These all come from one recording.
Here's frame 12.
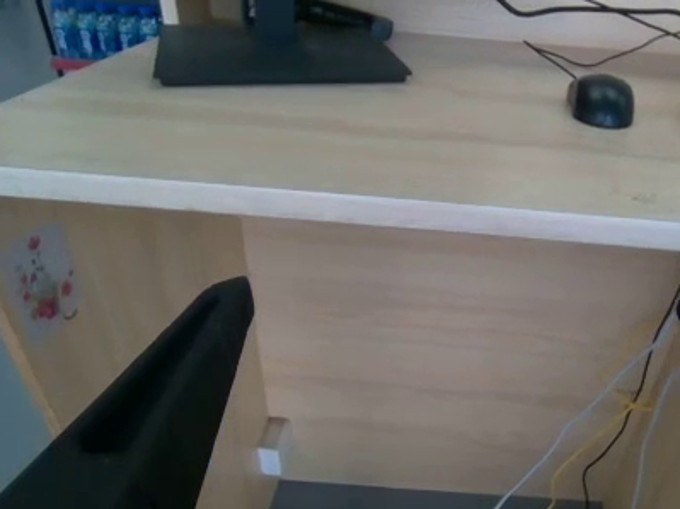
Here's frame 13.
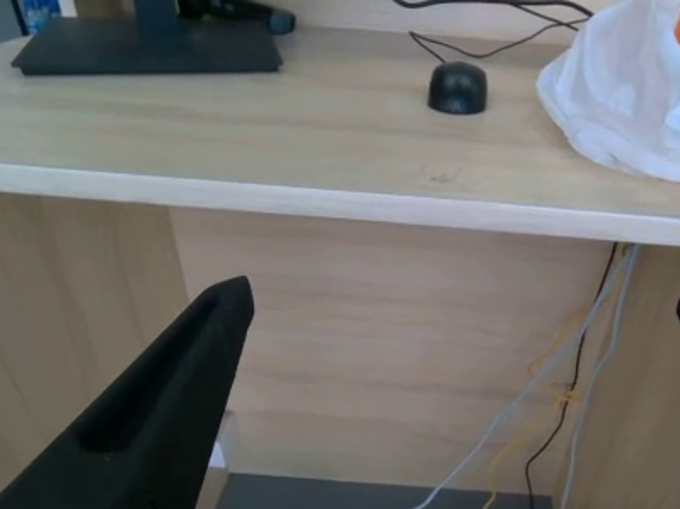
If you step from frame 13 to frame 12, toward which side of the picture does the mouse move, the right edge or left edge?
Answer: Right edge
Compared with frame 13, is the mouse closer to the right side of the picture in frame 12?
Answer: Yes
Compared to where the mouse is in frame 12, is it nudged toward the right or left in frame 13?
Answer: Left
